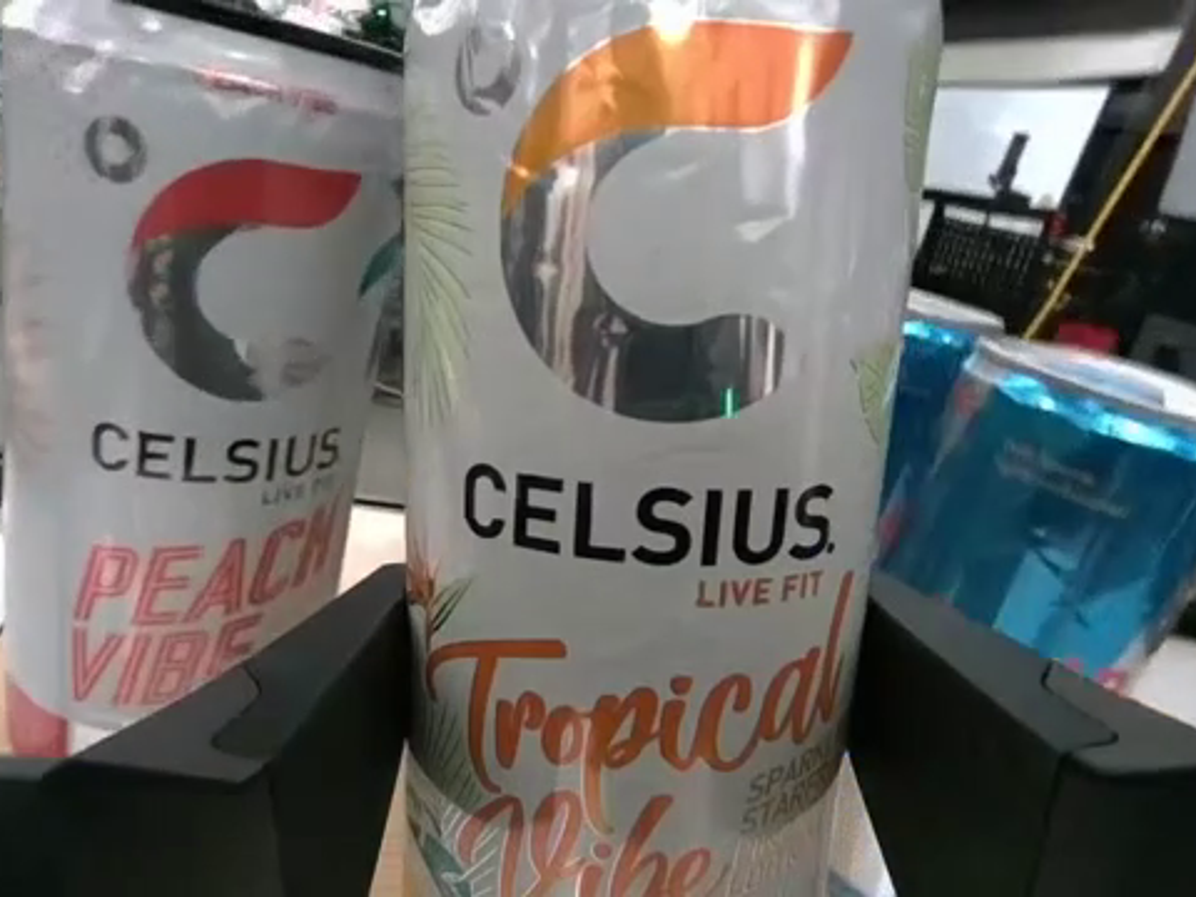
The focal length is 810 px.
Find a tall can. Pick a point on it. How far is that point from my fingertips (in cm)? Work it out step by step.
Where the fingertips would meet: at (602, 598), depth ≈ 11.0 cm
Tall can: at (666, 148), depth ≈ 6.1 cm
Ahead = object depth − fingertip depth = 6.1 − 11.0 = -4.9 cm
Right of the fingertips ≈ 0.0 cm
Down from the fingertips ≈ -4.3 cm
Straight-line distance = √(ahead² + right² + down²) = √((-4.9)² + 0.0² + (-4.3)²) = 6.5 cm
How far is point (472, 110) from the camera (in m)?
0.065
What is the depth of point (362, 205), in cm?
11.2
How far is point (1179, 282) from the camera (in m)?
2.178
